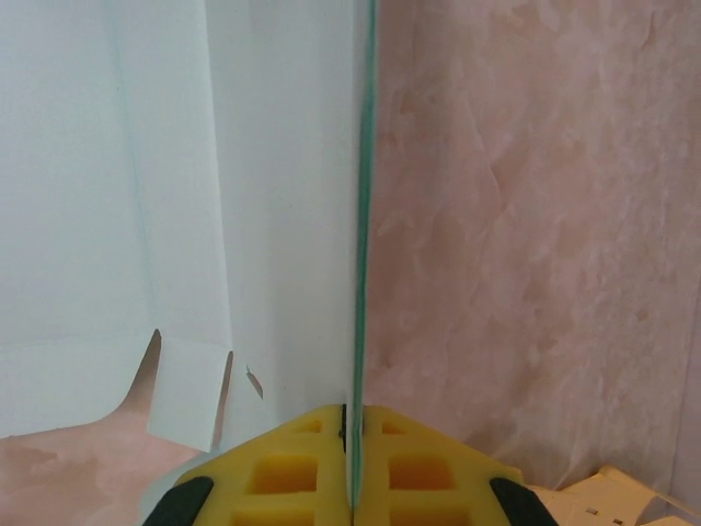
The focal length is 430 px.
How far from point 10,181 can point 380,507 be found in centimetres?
18.2

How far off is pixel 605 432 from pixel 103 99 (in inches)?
17.69

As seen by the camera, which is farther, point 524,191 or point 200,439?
point 524,191

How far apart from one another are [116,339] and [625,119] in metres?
0.368

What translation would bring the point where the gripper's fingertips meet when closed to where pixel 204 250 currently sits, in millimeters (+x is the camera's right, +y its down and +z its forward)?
(-62, -43, 88)

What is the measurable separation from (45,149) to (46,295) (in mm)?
58

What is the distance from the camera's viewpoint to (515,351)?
319 millimetres

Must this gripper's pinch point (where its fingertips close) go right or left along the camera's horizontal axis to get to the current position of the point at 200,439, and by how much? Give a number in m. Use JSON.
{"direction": "left", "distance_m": 0.066}

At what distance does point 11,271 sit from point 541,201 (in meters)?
0.304

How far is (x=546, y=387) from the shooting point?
341mm

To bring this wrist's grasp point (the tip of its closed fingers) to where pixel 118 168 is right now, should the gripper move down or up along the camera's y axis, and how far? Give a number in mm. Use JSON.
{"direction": "up", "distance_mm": 76}

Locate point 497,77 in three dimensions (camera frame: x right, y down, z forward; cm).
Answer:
(9.2, -11.9, 26.8)

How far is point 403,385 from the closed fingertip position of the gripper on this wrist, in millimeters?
195

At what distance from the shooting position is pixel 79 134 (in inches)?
6.58

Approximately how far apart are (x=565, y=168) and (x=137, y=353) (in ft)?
0.969

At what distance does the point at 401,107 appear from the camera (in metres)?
0.244

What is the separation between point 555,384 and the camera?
34.5 cm

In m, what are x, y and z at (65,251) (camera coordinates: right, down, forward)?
(-0.115, -0.007, 0.172)

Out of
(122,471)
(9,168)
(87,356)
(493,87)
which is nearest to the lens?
(9,168)

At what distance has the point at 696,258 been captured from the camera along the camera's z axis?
0.396m

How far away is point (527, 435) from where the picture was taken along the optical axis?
342 millimetres

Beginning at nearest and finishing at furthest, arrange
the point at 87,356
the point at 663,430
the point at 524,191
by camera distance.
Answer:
1. the point at 87,356
2. the point at 524,191
3. the point at 663,430

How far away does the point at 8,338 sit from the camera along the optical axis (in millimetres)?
171

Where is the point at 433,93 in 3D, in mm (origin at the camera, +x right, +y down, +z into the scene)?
(48, -102, 251)

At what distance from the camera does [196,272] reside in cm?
18.3

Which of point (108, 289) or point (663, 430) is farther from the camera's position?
point (663, 430)

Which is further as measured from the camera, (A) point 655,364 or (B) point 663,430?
(B) point 663,430
